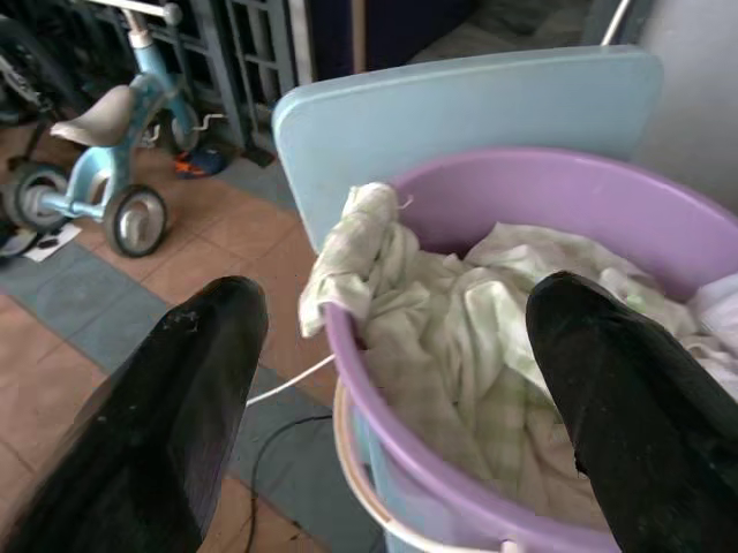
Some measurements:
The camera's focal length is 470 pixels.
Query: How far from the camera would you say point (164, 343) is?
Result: 6.8cm.
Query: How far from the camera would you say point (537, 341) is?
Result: 10.0cm.
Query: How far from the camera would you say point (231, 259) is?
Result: 108.0cm.
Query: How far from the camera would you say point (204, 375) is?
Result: 6.8cm.
